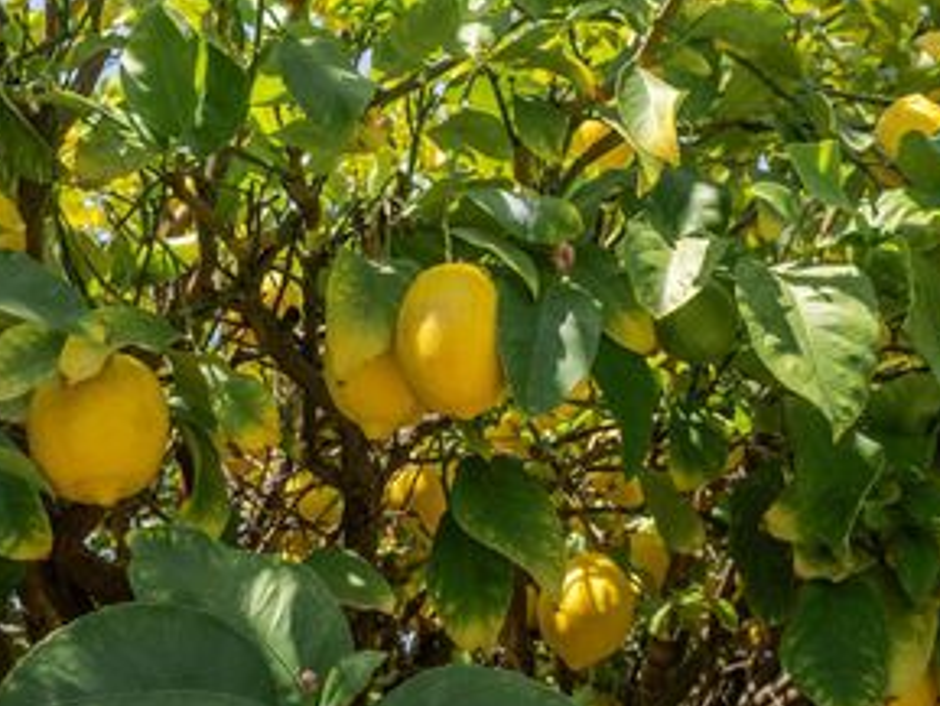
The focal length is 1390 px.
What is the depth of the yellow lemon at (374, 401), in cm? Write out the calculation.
Endpoints: (357, 365), (394, 434)
True size ≈ 6.1 cm
Apparent size = √((394 − 357)² + (434 − 365)²) = 78 px
Depth = focal length × true size / apparent size = 1390 × 6.1 / 78 = 108.7 cm
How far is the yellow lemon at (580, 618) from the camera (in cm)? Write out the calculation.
Endpoints: (627, 575), (552, 650)
True size ≈ 11.1 cm
Apparent size = √((627 − 552)² + (650 − 575)²) = 106 px
Depth = focal length × true size / apparent size = 1390 × 11.1 / 106 = 145.6 cm
